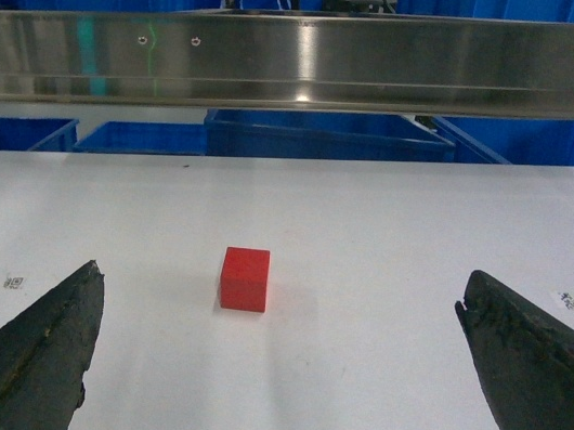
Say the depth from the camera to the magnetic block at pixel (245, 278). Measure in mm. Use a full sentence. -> Seen from the camera, the magnetic block at pixel (245, 278) lies at a depth of 324 millimetres.
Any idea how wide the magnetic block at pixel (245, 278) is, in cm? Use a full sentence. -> A grasp on the magnetic block at pixel (245, 278) requires a jaw opening of about 3.7 centimetres.
